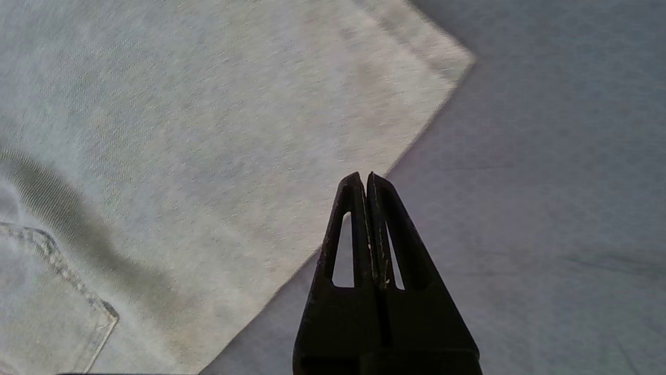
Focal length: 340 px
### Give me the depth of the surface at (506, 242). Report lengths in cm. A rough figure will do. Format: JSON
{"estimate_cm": 19}

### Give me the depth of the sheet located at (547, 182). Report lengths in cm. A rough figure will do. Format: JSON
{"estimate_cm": 18}

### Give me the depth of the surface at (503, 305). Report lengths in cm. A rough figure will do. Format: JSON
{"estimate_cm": 20}

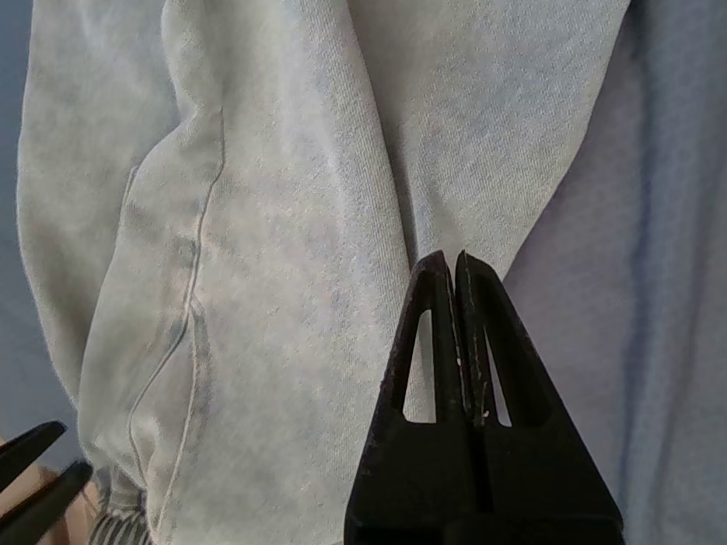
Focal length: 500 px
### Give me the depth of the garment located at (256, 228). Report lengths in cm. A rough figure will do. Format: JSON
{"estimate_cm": 27}

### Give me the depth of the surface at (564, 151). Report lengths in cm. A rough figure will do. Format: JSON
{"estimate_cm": 22}

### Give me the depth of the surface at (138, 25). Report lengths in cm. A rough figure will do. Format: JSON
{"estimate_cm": 29}

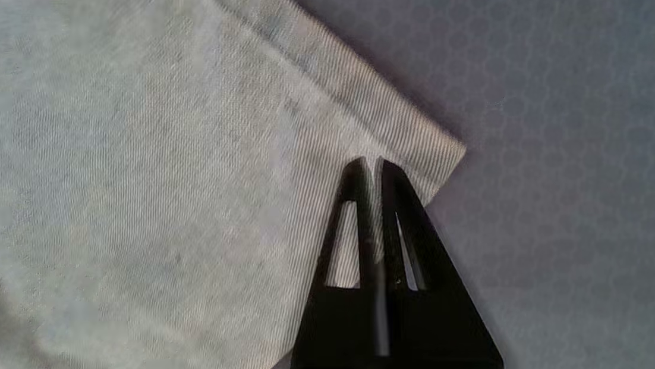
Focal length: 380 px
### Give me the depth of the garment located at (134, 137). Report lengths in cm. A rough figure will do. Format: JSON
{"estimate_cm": 17}

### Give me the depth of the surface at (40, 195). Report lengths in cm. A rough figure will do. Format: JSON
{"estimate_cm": 19}

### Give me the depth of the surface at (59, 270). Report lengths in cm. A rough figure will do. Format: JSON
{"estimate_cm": 20}

